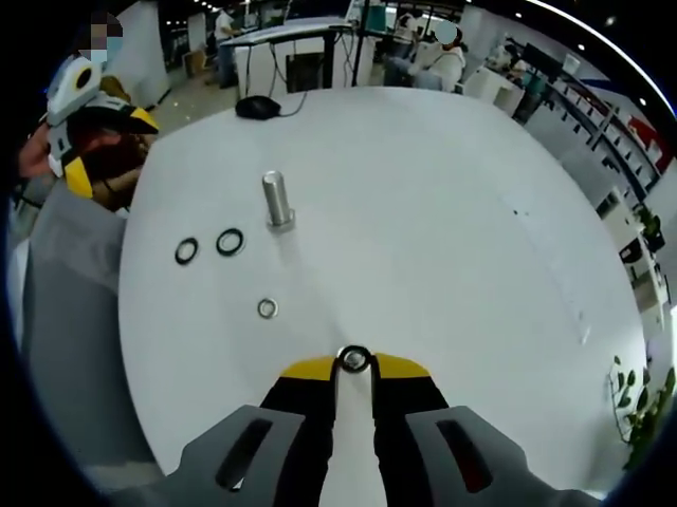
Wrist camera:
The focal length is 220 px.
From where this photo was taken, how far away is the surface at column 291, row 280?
Close to 20.7 centimetres.

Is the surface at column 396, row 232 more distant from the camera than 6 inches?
yes

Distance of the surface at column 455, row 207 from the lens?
Roughly 27.5 centimetres from the viewpoint.

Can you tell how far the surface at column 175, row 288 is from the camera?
18.8 centimetres, roughly.

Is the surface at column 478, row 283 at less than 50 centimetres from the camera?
yes

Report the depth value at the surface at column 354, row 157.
I'd estimate 30.3 centimetres.

